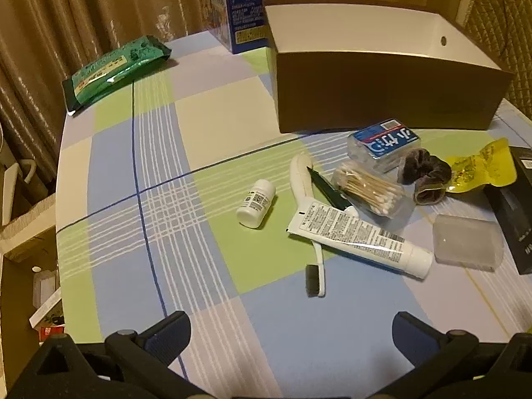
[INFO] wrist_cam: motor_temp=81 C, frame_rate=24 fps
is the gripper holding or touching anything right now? No, the gripper isn't holding or touching anything.
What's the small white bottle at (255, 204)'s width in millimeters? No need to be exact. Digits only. 26
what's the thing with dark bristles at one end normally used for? It's used for brushing teeth.
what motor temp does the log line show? 81 C
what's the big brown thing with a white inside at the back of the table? an open box
